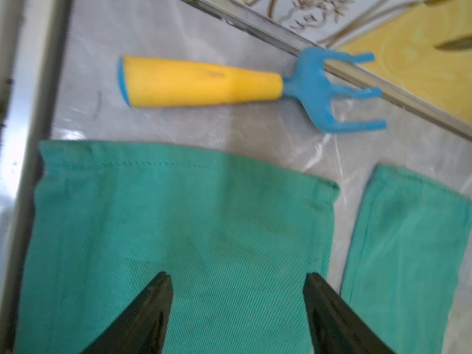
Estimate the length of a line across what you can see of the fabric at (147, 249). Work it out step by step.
Real span ≈ 22.1 cm
Endpoints: (28, 246), (329, 256)
Span in the image = √((329 − 28)² + (256 − 246)²) = 301 px
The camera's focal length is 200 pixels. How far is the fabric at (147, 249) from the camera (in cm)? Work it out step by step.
Distance from the camera = focal length × real span ÷ span in the image = 200 × 22.1 ÷ 301 = 14.7 cm
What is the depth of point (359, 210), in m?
0.20
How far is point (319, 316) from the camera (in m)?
0.08
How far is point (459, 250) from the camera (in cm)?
27.8
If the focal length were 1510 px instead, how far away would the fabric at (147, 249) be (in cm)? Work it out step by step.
Distance from the camera = focal length × real span ÷ span in the image = 1510 × 22.1 ÷ 301 = 110.9 cm
